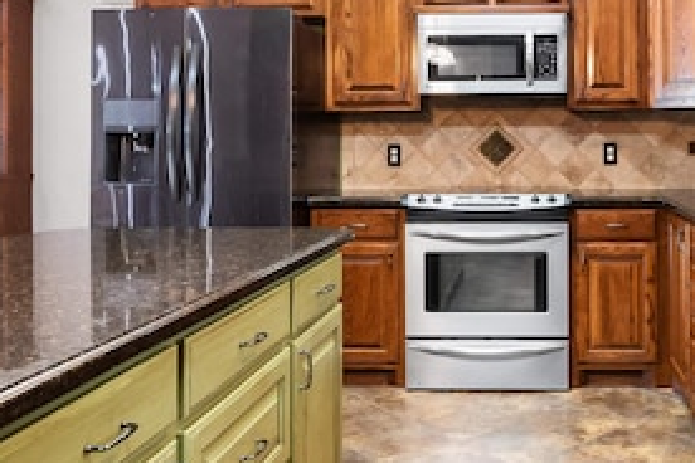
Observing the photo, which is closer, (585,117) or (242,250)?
(242,250)

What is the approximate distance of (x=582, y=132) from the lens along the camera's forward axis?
4.12m

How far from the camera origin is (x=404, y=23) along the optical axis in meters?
3.95

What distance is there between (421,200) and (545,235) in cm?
61

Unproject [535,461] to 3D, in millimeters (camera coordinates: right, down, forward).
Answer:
(710, 857, 2893)

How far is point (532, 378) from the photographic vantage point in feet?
12.1

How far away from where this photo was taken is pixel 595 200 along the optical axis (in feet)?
11.6

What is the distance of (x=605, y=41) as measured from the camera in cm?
369

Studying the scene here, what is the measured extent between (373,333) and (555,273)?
925 millimetres

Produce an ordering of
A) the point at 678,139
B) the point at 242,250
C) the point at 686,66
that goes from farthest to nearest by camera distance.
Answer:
1. the point at 678,139
2. the point at 686,66
3. the point at 242,250

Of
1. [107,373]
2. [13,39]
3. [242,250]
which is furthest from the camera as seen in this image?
[13,39]

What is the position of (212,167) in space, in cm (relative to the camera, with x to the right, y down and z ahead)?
(-59, -31, 383)

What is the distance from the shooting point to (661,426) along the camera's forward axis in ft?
10.2

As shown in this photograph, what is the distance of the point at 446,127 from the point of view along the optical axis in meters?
4.30

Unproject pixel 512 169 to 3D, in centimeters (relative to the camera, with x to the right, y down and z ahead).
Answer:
(93, -34, 423)

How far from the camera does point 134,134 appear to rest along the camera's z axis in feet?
12.9

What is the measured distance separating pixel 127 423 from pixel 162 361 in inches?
5.1

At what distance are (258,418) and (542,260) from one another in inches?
84.5

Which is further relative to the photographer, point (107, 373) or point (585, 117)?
point (585, 117)

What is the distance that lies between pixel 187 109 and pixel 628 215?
213 cm

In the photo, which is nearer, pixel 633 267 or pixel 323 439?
pixel 323 439

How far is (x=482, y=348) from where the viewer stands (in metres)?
3.72

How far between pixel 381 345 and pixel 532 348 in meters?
0.73
